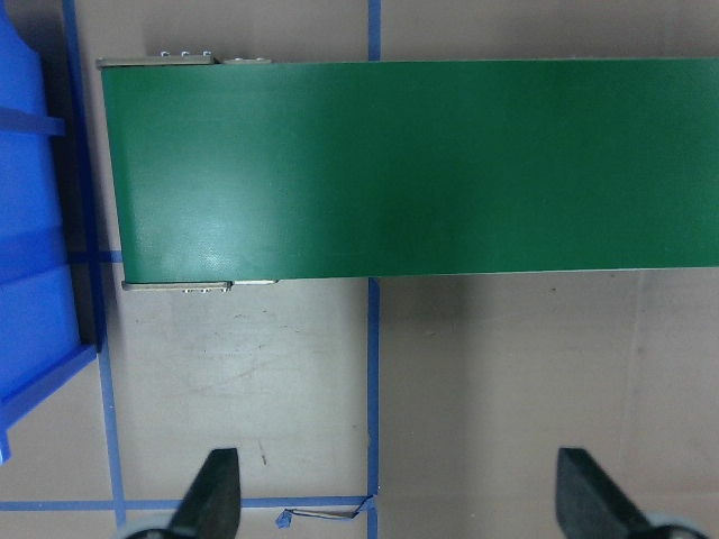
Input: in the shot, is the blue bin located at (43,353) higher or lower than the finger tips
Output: higher
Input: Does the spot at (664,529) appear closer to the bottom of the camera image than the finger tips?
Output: yes
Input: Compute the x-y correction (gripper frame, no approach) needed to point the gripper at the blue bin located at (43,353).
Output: 259 mm left, 32 mm down
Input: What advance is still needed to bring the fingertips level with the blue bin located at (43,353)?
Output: about 234 mm
